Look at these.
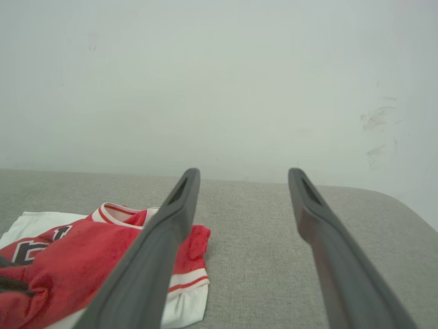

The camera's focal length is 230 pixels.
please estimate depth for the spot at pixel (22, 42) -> Roughly 59.8 cm.
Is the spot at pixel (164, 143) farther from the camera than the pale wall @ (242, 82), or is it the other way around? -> the spot at pixel (164, 143)
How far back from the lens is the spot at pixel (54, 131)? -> I'd say 69.3 cm.
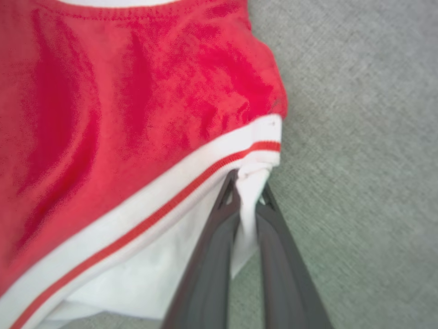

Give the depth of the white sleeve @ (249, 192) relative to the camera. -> Its depth is about 8.3 cm.
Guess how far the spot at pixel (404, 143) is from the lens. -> I'd estimate 9.4 cm.
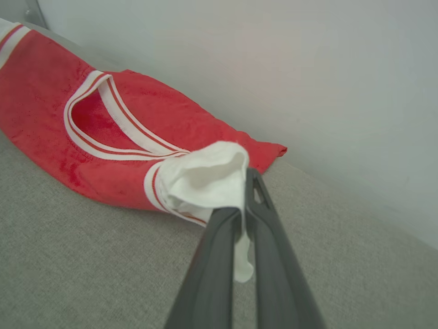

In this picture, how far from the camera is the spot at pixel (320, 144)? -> Depth: 46.5 cm.
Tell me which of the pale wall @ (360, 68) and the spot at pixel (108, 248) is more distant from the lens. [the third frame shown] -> The pale wall @ (360, 68) sits farther back.
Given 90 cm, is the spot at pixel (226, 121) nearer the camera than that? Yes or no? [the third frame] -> Yes.
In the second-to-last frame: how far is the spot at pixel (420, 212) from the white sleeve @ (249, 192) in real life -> roughly 8.6 cm
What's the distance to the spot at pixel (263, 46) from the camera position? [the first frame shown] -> It's about 52.0 cm away.
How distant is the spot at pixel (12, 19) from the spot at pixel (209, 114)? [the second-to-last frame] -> That's roughly 10.2 cm.
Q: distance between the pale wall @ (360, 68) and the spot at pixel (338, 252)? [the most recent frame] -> Roughly 29.6 cm in a straight line.
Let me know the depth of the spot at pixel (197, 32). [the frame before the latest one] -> About 9.9 cm from the camera.
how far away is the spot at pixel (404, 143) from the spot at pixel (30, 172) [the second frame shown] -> My estimate is 17.2 cm.
